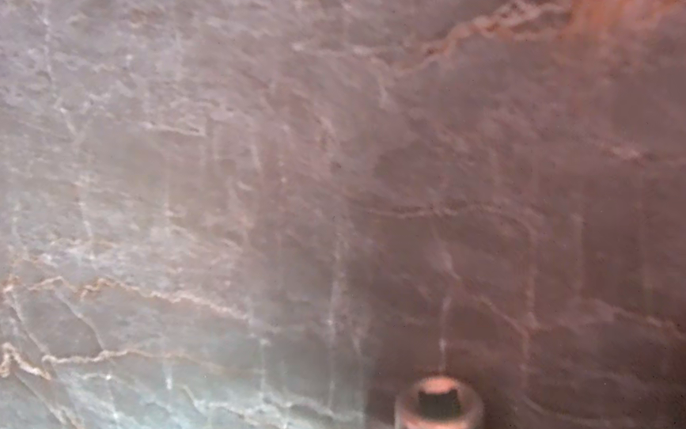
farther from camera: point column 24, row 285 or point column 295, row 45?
Point column 24, row 285, by depth.
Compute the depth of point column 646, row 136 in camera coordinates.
Approximately 0.072 m.
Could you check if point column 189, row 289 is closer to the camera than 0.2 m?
yes
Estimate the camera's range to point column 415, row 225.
Close to 0.091 m.
